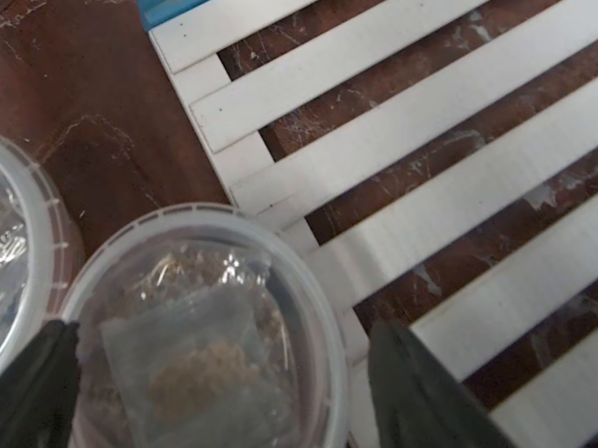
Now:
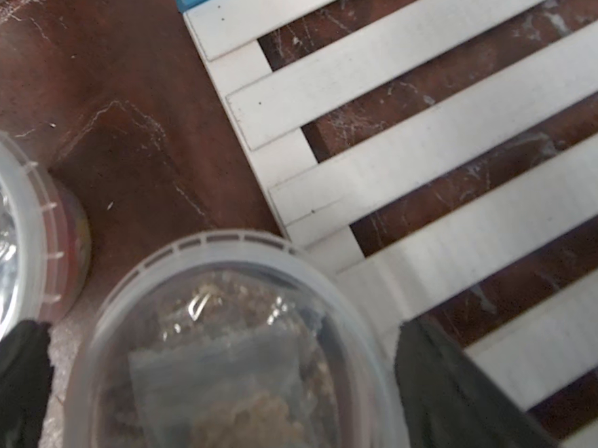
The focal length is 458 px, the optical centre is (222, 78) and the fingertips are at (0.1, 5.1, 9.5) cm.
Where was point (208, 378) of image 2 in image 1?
[172, 336]
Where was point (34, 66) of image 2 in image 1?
[8, 86]
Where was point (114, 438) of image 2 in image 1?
[94, 405]
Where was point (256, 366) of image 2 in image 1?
[215, 318]
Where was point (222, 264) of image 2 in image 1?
[178, 231]
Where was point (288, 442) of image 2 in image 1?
[246, 381]
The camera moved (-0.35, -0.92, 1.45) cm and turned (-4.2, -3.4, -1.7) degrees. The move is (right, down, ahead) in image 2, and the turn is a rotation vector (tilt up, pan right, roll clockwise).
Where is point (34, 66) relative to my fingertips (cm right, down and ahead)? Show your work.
Same point in image 1: (8, 86)
Lens distortion: small, but non-square pixels can throw off triangulation
Depth ≈ 17.7 cm
Right of the camera = (x - centre x) * depth / focal length = (34 - 222) * 17.7 / 458 = -7.3 cm
Down from the camera = (y - centre y) * depth / focal length = (66 - 78) * 17.7 / 458 = -0.5 cm
Offset = (right, down, depth) - fingertips = (-7.3, -0.5, 17.7) - (0.1, 5.1, 9.5) = (-7.4, -5.6, 8.2) cm
Between the fingers? no
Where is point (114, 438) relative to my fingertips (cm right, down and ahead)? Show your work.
Same point in image 1: (94, 405)
Lens distortion: small
Corrected for the turn = (94, 405) rotated by (4.2, 3.4, 1.7) degrees = (120, 349)
Shift in y = 349 - 438 = -89 px
Pixels from centre = 349 - 78 = 271 px
Depth = (focal length * move down - pixels from centre * move ahead) / shift = (458 * (-0.92) - 271 * 1.45) / (-89) = (-421.36 - 392.95) / (-89) = -814.31 / (-89) = 9.1 cm
Right of the camera ≈ -2.2 cm
Down from the camera ≈ 6.7 cm
Offset = (right, down, depth) - fingertips = (-2.2, 6.7, 9.1) - (0.1, 5.1, 9.5) = (-2.3, 1.6, -0.4) cm
Between the fingers? maybe
